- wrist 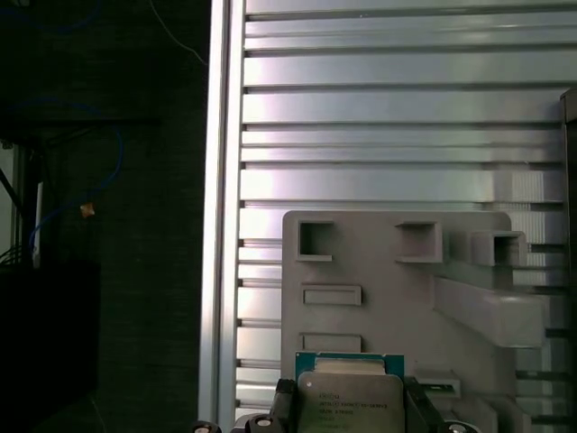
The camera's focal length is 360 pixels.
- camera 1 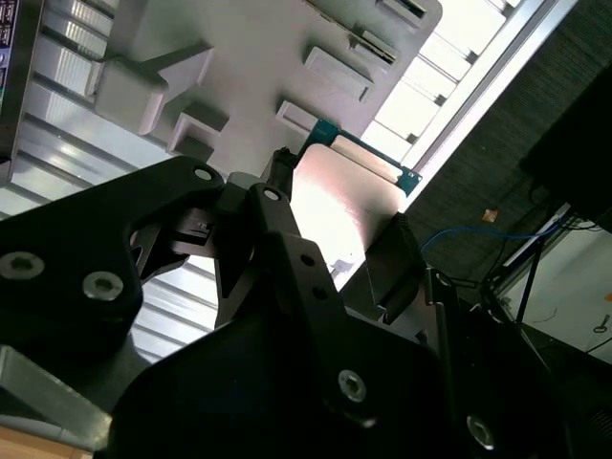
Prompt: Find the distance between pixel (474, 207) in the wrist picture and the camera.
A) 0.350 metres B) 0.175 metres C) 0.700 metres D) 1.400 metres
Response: A)

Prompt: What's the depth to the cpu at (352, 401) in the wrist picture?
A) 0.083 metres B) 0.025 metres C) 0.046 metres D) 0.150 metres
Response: D)

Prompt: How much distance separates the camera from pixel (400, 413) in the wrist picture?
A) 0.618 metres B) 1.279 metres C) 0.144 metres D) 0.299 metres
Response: C)

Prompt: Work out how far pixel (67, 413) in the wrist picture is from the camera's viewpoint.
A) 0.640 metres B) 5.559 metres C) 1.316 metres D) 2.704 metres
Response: C)

